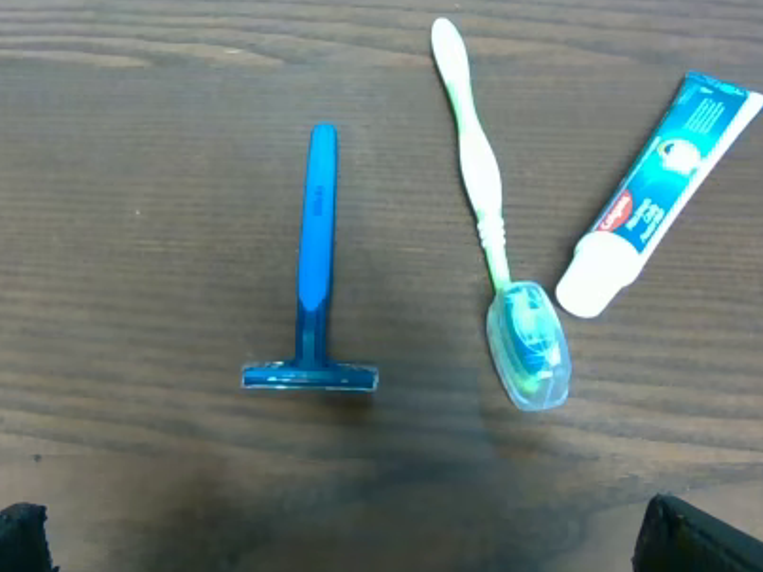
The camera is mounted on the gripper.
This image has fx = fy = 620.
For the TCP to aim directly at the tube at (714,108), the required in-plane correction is 15.2 cm right and 4.0 cm up.
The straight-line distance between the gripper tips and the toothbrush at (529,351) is 10.9 cm.
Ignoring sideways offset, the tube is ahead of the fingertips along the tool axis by 18.1 cm.
